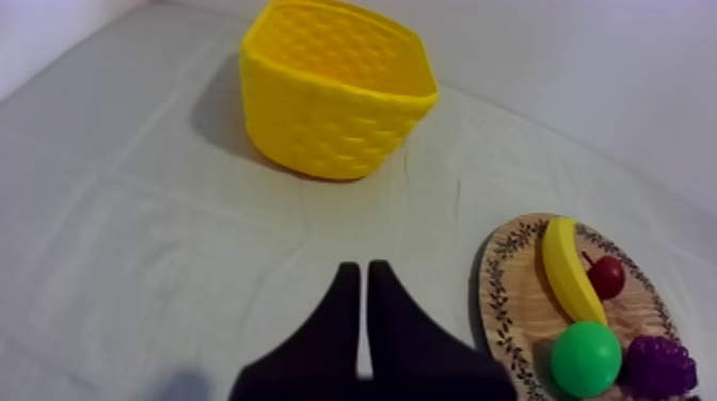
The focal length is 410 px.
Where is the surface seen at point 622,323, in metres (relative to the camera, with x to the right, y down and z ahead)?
(0.305, 0.139, 0.390)

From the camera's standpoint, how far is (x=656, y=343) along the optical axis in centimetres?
31.8

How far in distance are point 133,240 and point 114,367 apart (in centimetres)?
11.7

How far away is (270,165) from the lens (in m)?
0.426

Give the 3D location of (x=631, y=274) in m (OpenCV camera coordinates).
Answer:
(0.360, 0.094, 0.452)

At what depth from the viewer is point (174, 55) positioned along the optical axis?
0.526 meters

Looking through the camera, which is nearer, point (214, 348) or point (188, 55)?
point (214, 348)

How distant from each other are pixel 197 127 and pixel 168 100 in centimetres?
6.5

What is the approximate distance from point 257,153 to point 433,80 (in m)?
0.200

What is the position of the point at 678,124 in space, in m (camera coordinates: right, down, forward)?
(0.659, -0.163, 0.649)

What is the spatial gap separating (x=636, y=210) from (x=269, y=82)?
63.4cm

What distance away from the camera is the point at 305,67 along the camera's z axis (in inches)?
20.93

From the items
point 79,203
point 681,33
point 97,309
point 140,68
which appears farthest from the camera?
point 681,33

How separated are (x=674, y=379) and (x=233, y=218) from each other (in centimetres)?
46.3

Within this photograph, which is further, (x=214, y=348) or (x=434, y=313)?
(x=434, y=313)

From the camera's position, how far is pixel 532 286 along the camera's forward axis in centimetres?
39.8

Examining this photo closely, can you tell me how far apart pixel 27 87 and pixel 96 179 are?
0.722 ft

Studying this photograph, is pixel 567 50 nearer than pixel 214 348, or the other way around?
pixel 214 348

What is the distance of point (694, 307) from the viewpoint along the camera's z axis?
450mm

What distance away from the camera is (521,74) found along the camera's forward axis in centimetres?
67.4

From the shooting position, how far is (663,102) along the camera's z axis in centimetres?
63.5

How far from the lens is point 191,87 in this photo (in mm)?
480

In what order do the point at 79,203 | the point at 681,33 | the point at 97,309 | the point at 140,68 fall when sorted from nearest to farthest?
the point at 97,309 → the point at 79,203 → the point at 140,68 → the point at 681,33
